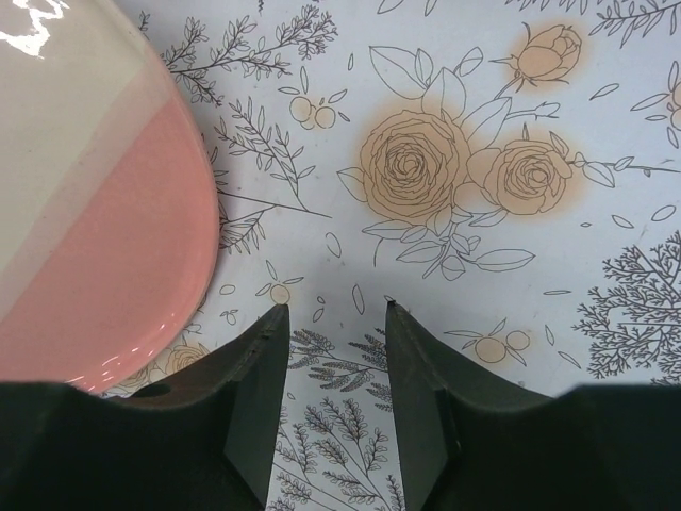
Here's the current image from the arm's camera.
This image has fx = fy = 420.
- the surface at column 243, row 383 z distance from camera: 7.9 centimeters.
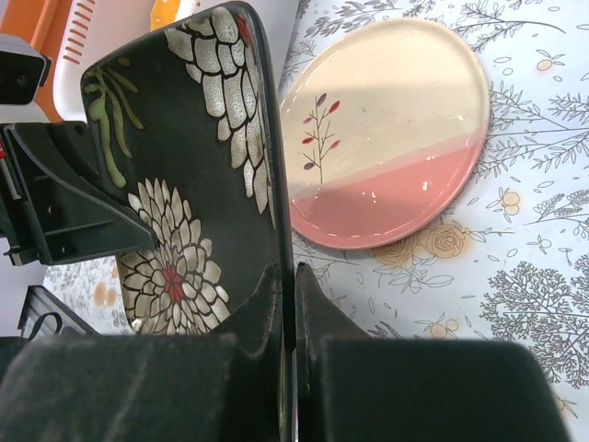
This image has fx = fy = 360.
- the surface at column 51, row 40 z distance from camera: 47.1 centimeters.
